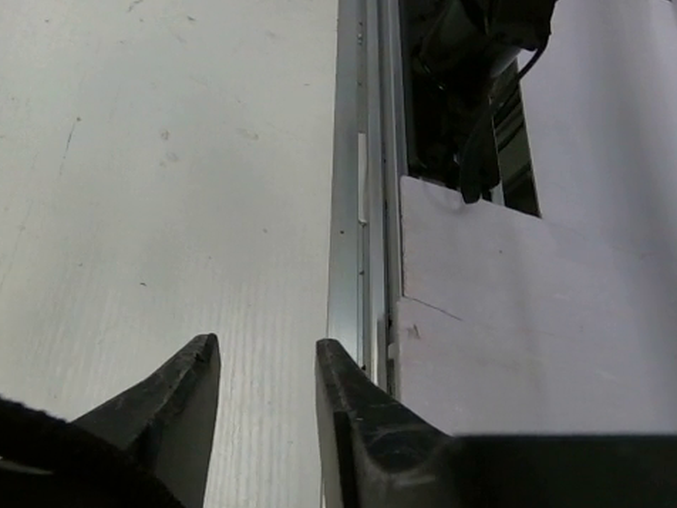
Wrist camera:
By my estimate, the spot at (329, 212) is 13.7 in from the camera.
By my estimate, the spot at (241, 298) is 11.7 in from the camera.
By my estimate, the spot at (451, 389) is 12.8 in from the camera.
By my estimate, the spot at (289, 192) is 13.5 in from the camera.
By my estimate, the spot at (629, 383) is 15.3 in from the camera.
By my estimate, the spot at (332, 266) is 13.0 in from the camera.
The spot at (275, 125) sits 14.3 in from the camera.
